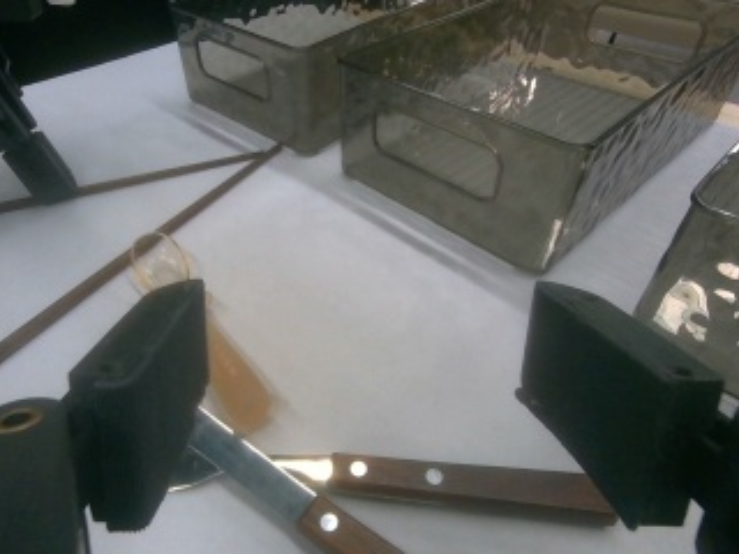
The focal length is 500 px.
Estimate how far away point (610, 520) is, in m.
0.168
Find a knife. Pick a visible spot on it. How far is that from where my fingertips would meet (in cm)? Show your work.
Where the fingertips would meet: pixel (360, 306), depth ≈ 11.2 cm
Knife: pixel (322, 522), depth ≈ 16.6 cm
Ahead = object depth − fingertip depth = 16.6 − 11.2 = 5.4 cm
Right of the fingertips ≈ -0.8 cm
Down from the fingertips ≈ 7.5 cm
Distance = √(ahead² + right² + down²) = √(5.4² + (-0.8)² + 7.5²) = 9.3 cm
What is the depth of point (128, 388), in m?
0.064
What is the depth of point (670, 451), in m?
0.067
